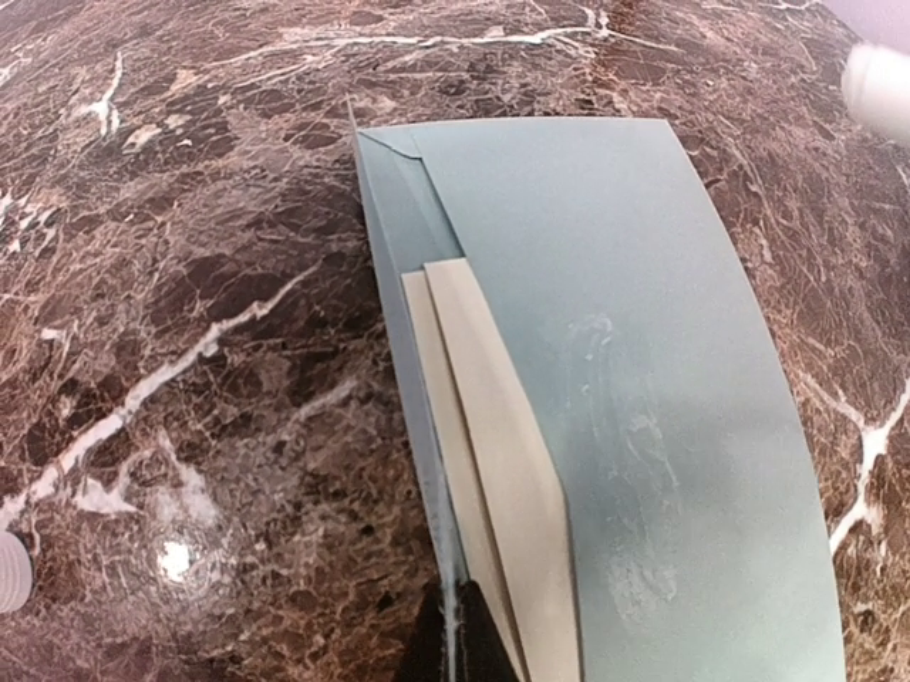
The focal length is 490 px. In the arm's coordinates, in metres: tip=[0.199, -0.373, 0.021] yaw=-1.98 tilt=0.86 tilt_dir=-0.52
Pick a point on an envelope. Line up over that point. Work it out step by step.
Envelope: at (583, 220)
Spot straight below the gripper: (449, 597)
Gap right in the picture ≈ 0.040 m
Gap up in the picture ≈ 0.101 m
Picture right, in the arm's axes = (cos(yaw), sin(yaw)) = (cos(-1.98), sin(-1.98)) = (-0.398, -0.917)
Picture up, in the arm's axes = (-sin(yaw), cos(yaw)) = (0.917, -0.398)
Move = gap right × picture right + gap up × picture up = 0.040 × (-0.398, -0.917) + 0.101 × (0.917, -0.398) = (0.077, -0.077) m
Goal = tip + move = (0.199, -0.373) + (0.077, -0.077) = (0.276, -0.450) m
Length of the move = √(0.077² + (-0.077)²) = 0.109 m
Lined up already (within 0.02 m)? 0.109 ≥ 0.02, so no
